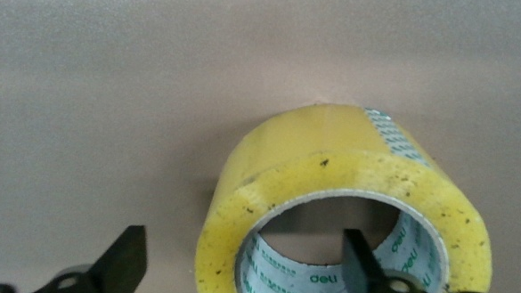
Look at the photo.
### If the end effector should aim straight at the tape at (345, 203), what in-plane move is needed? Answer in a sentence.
Depth aside, aligning with the tape at (345, 203) needs a move of 0.050m right and 0.019m up.

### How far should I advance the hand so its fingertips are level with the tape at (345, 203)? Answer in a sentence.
In the pointing direction, the distance still to close between the jaws and the tape at (345, 203) is 0.009m.

